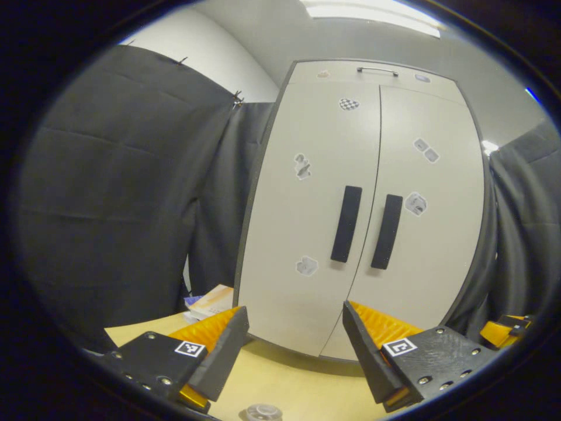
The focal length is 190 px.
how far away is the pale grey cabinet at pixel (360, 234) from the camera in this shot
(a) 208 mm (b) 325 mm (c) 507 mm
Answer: (b) 325 mm
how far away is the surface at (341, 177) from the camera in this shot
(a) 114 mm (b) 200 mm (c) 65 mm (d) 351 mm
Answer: (d) 351 mm
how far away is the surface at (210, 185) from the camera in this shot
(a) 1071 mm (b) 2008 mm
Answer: (a) 1071 mm
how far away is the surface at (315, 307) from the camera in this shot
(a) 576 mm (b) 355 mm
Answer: (b) 355 mm
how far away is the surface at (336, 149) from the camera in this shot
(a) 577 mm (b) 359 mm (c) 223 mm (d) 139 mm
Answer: (b) 359 mm
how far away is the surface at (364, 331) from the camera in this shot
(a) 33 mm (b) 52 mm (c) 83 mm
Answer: (c) 83 mm
